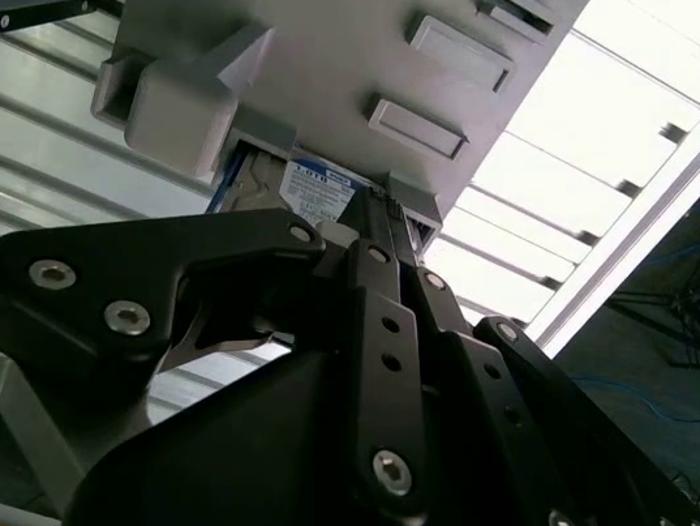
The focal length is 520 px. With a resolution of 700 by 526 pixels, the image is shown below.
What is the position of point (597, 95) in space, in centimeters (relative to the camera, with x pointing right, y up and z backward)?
(14.3, 9.6, -29.8)

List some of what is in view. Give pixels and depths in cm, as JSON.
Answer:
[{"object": "holder", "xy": [351, 21], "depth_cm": 26.9}]

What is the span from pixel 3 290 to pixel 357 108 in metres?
0.247

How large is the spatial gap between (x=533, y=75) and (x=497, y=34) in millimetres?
31

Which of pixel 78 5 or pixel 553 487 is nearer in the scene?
pixel 553 487

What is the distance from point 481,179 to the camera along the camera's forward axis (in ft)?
1.064

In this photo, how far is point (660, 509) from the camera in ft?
0.273

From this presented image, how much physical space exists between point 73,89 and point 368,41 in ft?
0.569

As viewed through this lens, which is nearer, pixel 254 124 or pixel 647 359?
pixel 254 124

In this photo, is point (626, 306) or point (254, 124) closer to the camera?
point (254, 124)

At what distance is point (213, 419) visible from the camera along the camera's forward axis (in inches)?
2.71

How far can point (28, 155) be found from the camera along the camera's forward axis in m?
0.315

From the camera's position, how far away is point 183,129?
160mm

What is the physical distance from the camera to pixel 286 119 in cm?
29.6

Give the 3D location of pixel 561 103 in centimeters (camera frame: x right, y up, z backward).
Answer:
(12.2, 9.2, -29.9)

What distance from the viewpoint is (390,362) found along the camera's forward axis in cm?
8.8

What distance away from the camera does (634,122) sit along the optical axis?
306 mm
